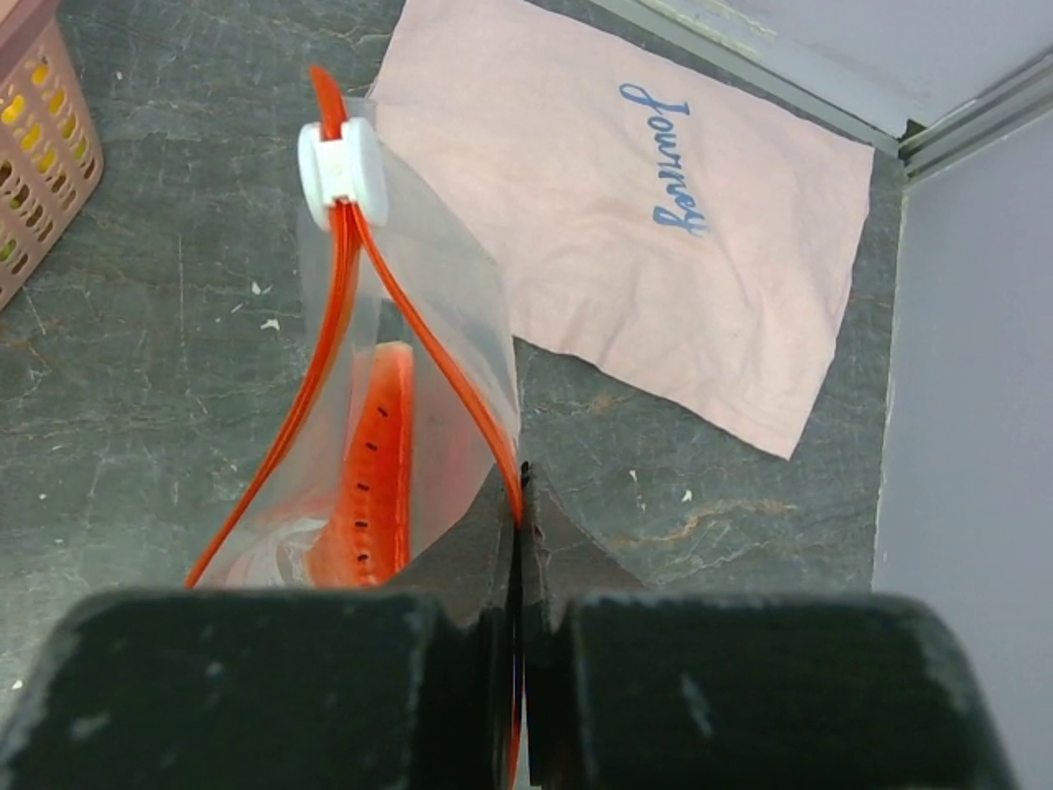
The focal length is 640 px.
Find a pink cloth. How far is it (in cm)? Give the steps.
Position in the image: (670, 223)
Opposite edges: (378, 111), (843, 309)
Size in pixels = sqrt((843 - 378)^2 + (309 - 111)^2) = 505 px
True size ≈ 39.8 cm
Depth = focal length * true size / size in pixels = 640 * 39.8 / 505 = 50.4 cm
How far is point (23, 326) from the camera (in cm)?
35.8
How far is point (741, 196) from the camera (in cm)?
51.3
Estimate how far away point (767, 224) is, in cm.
51.8
